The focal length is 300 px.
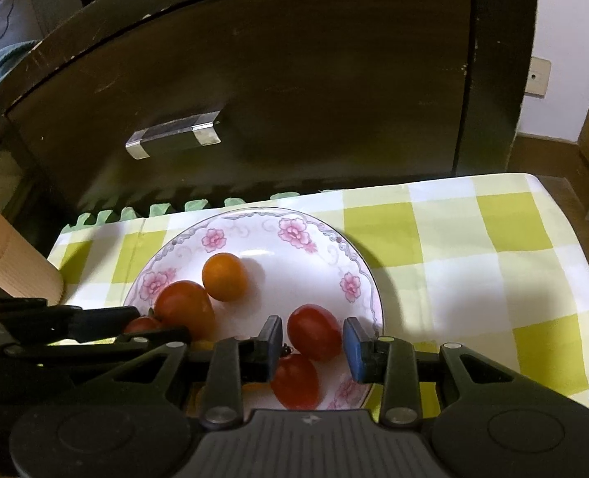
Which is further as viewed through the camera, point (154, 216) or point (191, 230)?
point (154, 216)

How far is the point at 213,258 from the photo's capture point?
20.3 centimetres

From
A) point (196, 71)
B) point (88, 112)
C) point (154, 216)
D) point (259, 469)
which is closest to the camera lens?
point (259, 469)

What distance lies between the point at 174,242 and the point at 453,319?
208mm

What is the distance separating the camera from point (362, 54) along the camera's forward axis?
169 mm

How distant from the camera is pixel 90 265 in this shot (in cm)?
27.9

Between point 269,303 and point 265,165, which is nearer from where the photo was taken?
point 269,303

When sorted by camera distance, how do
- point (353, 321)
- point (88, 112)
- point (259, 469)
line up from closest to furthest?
point (259, 469), point (353, 321), point (88, 112)

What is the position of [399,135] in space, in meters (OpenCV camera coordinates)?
(0.078, -0.079, 0.213)

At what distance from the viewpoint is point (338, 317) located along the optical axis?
18.7cm

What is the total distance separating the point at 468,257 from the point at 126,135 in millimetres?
302

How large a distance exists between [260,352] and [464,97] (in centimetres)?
20.5

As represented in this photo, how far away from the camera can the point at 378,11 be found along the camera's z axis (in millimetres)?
142

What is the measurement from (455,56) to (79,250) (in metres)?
0.407

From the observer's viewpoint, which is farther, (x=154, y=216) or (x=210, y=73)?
(x=154, y=216)

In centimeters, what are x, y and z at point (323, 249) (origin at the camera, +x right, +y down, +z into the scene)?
(1.9, 0.7, 20.4)

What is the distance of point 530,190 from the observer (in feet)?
0.669

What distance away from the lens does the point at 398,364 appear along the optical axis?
0.253 ft

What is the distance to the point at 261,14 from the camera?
0.504 ft

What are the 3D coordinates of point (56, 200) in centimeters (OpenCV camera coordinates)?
(-32.5, -5.6, 32.4)

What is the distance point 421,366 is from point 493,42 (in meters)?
0.196

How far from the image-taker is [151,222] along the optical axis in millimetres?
292

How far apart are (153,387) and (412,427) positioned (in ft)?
0.194
